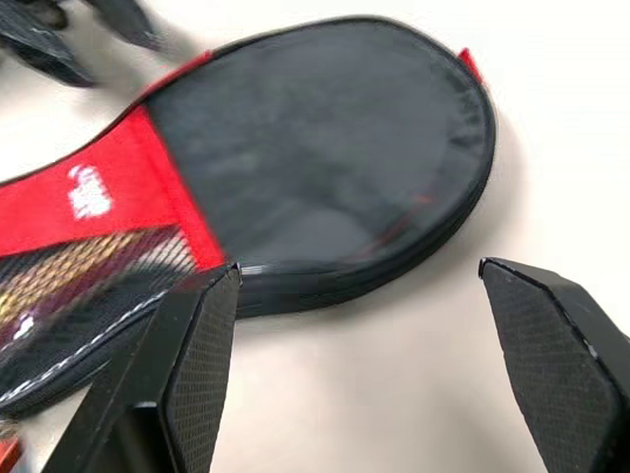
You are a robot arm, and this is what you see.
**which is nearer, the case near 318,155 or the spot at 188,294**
The closer one is the spot at 188,294.

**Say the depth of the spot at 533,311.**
Close to 8.0 centimetres.

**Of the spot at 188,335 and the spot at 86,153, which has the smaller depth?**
The spot at 188,335 is closest.

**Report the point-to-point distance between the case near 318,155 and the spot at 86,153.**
About 11.9 centimetres, straight-line.

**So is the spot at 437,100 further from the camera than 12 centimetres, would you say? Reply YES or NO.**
YES

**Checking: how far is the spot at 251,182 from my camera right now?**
Approximately 21.7 centimetres.

